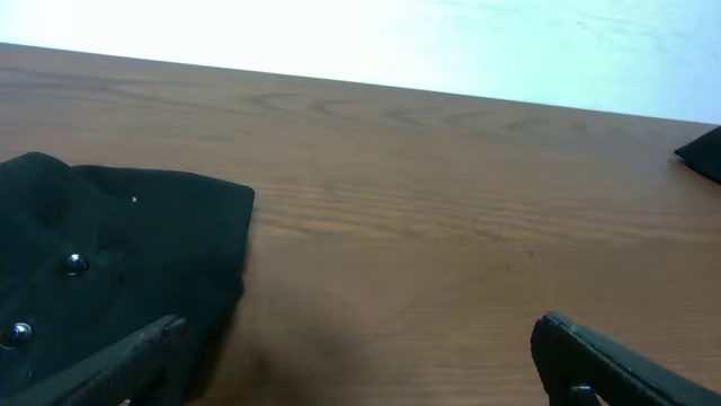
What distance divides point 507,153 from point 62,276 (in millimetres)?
494

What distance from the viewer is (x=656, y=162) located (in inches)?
22.85

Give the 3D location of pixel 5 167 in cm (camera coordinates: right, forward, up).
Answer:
(-23.6, 23.9, 2.4)

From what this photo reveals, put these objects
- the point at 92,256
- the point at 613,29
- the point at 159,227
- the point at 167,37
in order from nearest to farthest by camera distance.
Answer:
the point at 92,256, the point at 159,227, the point at 167,37, the point at 613,29

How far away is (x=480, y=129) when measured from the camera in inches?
21.79

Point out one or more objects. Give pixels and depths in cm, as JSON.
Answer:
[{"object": "long black garment", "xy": [704, 151], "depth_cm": 58.7}]

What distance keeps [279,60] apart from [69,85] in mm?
274

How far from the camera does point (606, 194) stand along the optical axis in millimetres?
474

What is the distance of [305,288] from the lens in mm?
281

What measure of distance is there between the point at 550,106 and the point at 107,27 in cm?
73.5

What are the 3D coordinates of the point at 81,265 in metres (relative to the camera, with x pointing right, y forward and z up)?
(-0.150, 0.193, -0.033)

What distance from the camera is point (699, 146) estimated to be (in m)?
0.597

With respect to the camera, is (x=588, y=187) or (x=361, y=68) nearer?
(x=588, y=187)

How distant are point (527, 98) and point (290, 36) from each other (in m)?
0.441

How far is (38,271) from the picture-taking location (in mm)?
184

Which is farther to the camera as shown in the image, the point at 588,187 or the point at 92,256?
the point at 588,187

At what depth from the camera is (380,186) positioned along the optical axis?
397 mm

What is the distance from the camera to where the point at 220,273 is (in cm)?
24.0
